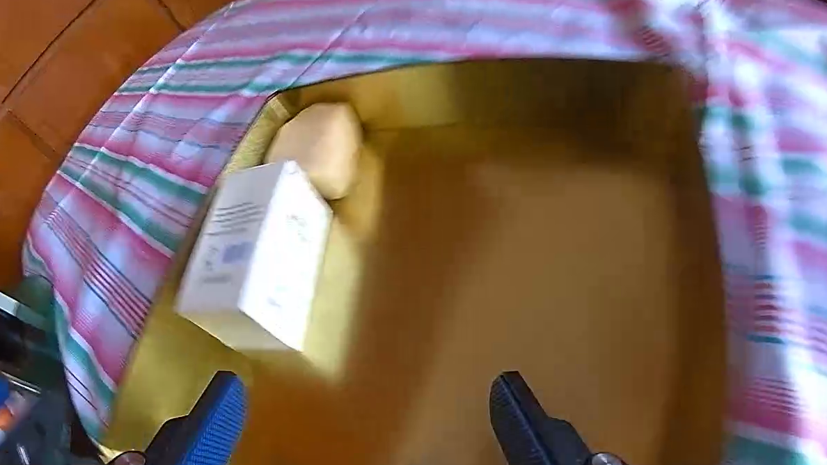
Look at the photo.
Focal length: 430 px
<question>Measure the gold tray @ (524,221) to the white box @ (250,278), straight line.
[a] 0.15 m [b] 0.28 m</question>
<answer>[a]</answer>
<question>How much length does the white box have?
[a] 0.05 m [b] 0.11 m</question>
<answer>[b]</answer>
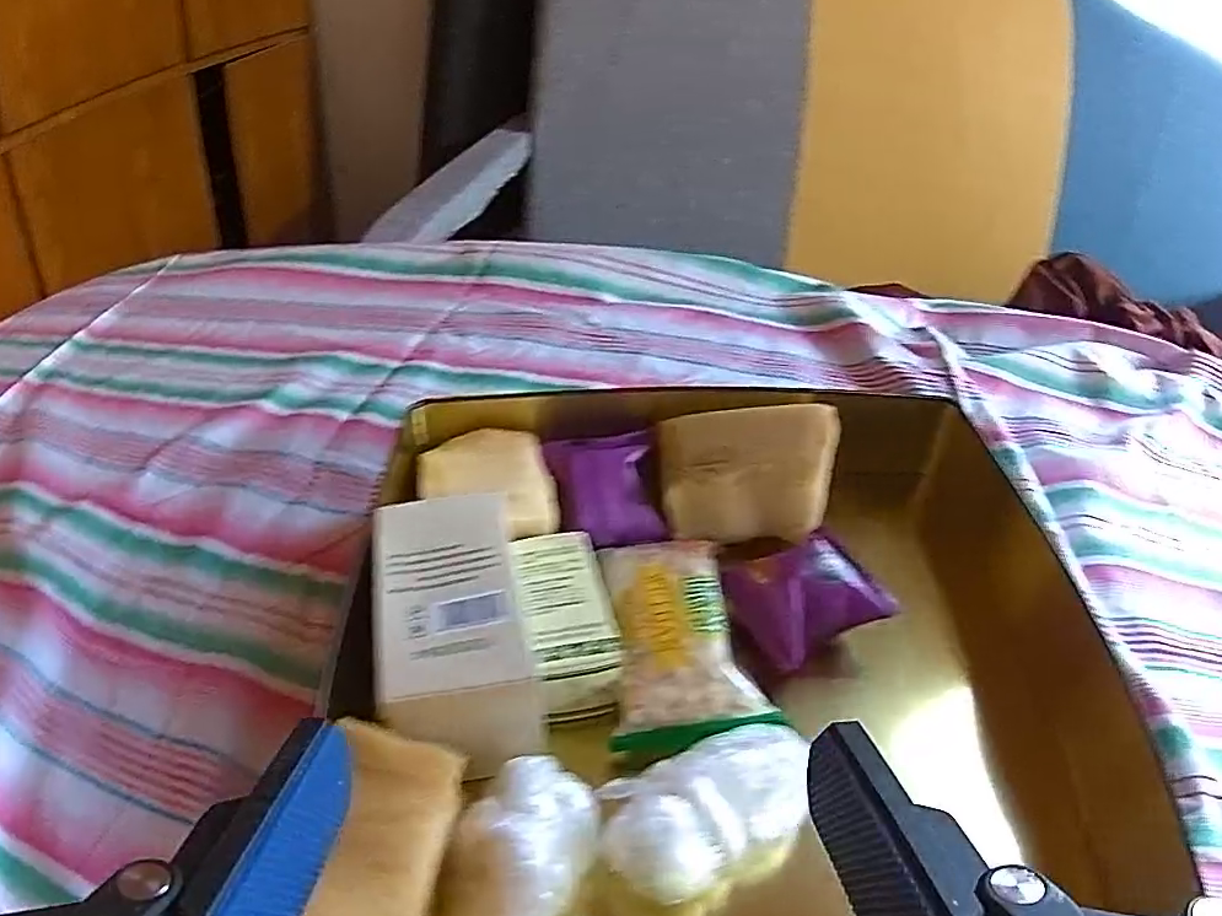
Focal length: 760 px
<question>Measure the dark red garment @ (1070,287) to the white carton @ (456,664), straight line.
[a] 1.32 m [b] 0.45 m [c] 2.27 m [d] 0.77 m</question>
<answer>[d]</answer>
